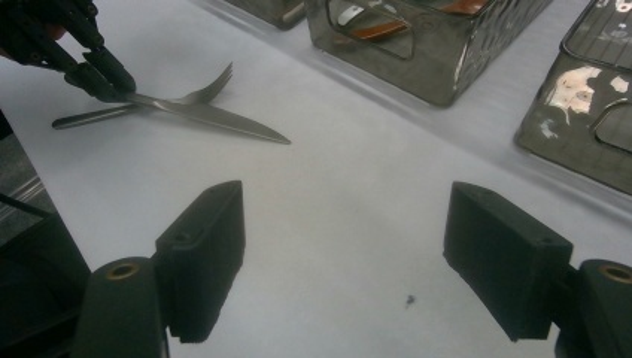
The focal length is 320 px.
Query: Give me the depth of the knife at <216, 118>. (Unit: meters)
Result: Around 0.283 meters.
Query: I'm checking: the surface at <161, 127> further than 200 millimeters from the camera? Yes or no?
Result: Yes.
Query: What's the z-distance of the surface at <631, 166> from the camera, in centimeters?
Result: Around 17.9 centimeters.
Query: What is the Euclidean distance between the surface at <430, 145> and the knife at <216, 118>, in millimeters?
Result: Around 179 millimeters.
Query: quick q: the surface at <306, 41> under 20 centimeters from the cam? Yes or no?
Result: No.
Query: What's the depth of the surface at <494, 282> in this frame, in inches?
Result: Around 3.1 inches.
